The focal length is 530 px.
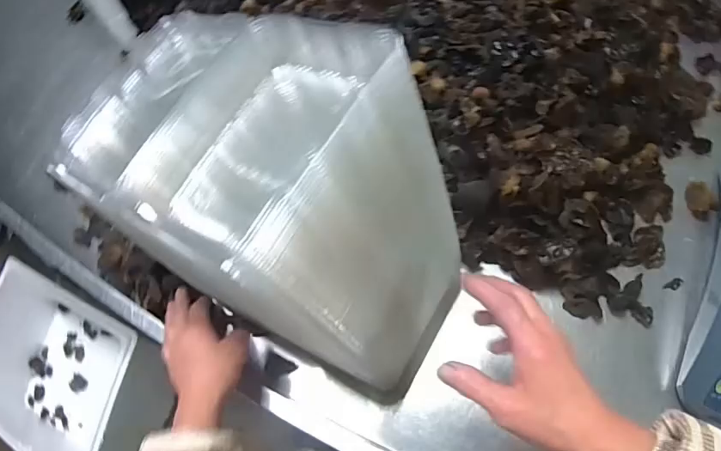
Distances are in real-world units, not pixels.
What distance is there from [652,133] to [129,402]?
115.8cm

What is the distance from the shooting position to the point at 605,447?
303 millimetres

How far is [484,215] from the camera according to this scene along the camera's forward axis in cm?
55.5

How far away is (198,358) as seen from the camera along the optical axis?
0.471 meters

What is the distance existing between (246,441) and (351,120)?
1.273 m

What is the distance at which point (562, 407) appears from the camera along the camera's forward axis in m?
0.317

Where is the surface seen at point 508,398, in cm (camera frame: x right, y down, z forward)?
(9.7, 11.6, 33.1)

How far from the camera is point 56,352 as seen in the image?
1422mm

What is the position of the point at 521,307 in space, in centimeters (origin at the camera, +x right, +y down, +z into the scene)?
(11.2, 5.7, 35.4)

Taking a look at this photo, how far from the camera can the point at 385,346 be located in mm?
464

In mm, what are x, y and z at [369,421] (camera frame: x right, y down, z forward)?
(6, 211, 547)

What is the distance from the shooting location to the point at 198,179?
36.0 cm

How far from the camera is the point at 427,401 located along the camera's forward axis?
0.560m

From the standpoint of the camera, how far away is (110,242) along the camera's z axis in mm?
659
